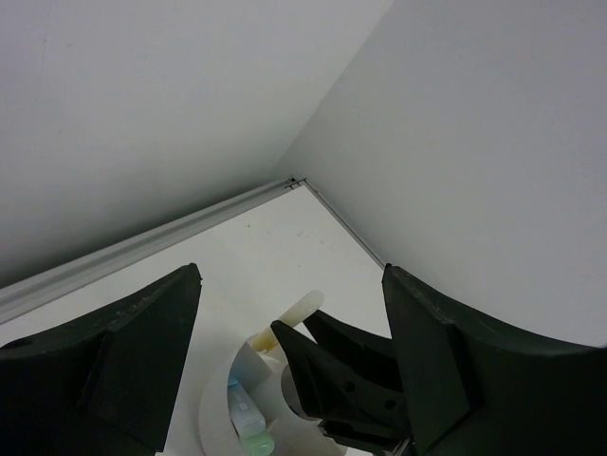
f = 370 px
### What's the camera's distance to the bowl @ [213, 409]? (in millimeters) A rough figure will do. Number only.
339

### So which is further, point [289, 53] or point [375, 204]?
point [375, 204]

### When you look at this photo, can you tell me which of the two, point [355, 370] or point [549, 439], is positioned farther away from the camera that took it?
point [355, 370]

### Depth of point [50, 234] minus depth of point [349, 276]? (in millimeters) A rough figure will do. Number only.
-217

